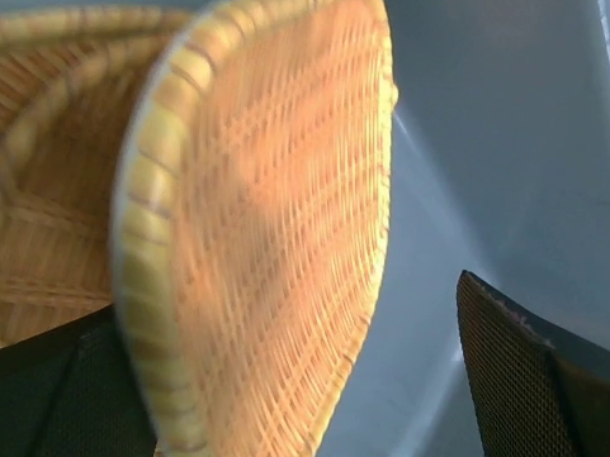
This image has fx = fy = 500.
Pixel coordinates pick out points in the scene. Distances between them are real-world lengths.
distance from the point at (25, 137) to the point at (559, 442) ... 168 millimeters
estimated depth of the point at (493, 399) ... 106 millimeters
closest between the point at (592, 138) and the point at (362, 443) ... the point at (592, 138)
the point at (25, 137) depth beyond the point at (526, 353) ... 77 millimeters
